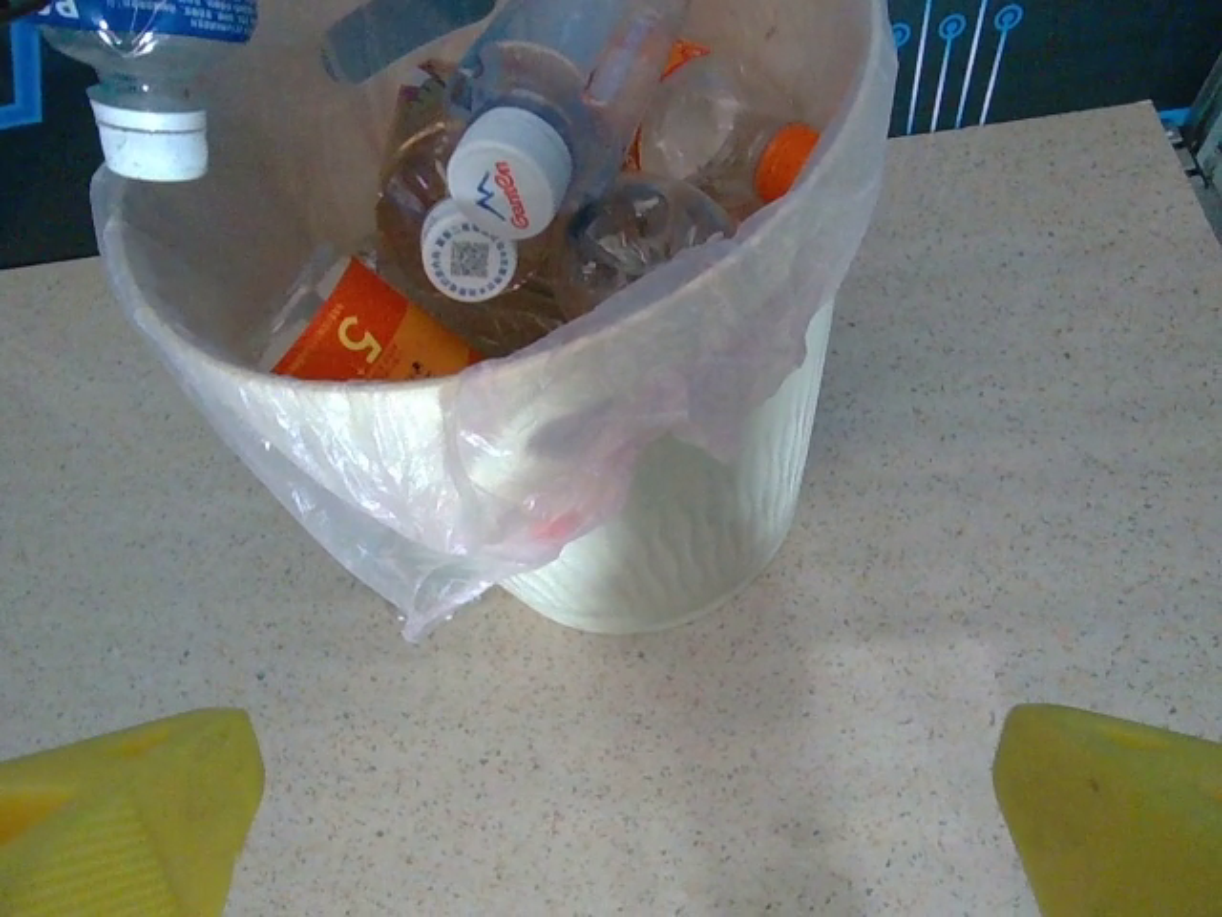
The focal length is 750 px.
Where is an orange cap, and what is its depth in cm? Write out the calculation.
Position in the image: (787, 153)
Endpoints: (761, 197), (804, 125)
Size in the image = sqrt((804 - 761)**2 + (197 - 125)**2) = 84 px
True size ~ 2.9 cm
Distance from the camera = focal length * true size / size in the image = 750 * 2.9 / 84 = 25.9 cm
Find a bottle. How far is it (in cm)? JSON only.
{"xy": [146, 48], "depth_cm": 21.1}
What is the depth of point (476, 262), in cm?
23.6
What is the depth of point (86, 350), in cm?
67.8
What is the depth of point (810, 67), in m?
0.282
